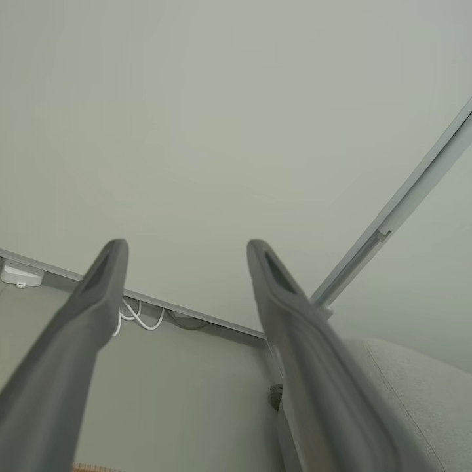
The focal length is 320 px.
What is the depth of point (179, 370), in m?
0.790
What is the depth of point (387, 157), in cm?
71.9
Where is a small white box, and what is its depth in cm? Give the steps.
Position in the image: (19, 274)
Opposite edges: (2, 269), (41, 282)
Size in the image = sqrt((41 - 2)**2 + (282 - 269)**2) = 41 px
Actual size ~ 9.4 cm
Distance = focal length * actual size / size in the image = 320 * 9.4 / 41 = 73.4 cm
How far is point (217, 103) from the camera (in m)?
0.635
